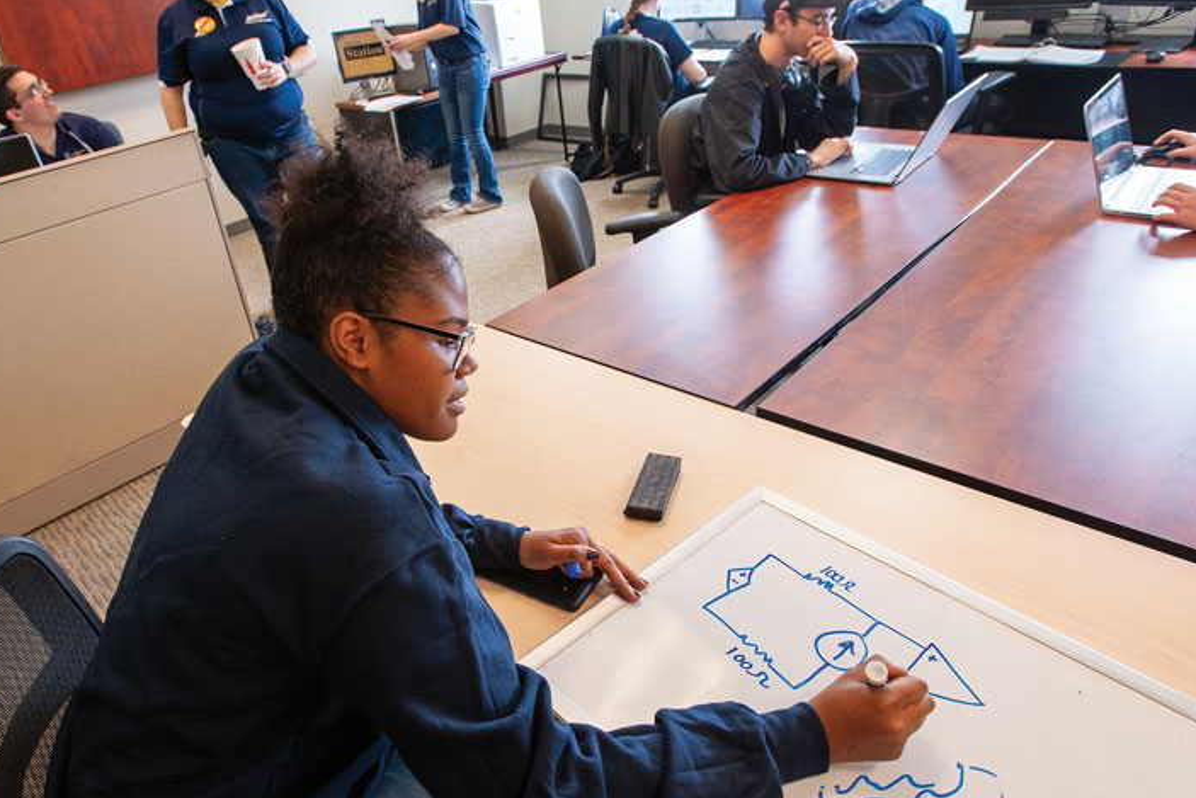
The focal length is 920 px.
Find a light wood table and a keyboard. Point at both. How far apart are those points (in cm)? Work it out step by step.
Light wood table: pixel (933, 521), depth ≈ 116.2 cm
Keyboard: pixel (1057, 38), depth ≈ 353.5 cm
Offset in the image plane ≈ 222.6 cm
Depth offset = 353.5 − 116.2 = 237.3 cm
Distance = √(offset in the image plane² + depth offset²) = √(222.6² + 237.3²) = 325.4 cm
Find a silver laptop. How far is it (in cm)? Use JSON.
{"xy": [900, 155], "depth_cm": 225.4}
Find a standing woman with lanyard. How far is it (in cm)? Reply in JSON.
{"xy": [220, 75], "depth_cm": 296.6}
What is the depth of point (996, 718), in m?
0.949
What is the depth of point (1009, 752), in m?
0.927
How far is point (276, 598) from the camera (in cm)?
90.9
